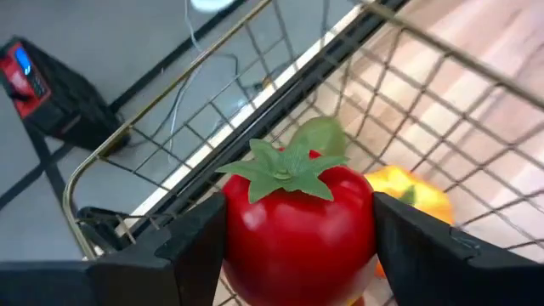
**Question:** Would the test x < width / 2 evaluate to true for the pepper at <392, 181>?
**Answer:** no

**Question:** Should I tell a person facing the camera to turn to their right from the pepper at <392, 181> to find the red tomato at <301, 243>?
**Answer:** yes

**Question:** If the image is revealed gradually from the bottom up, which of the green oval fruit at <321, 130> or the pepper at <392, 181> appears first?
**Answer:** the pepper

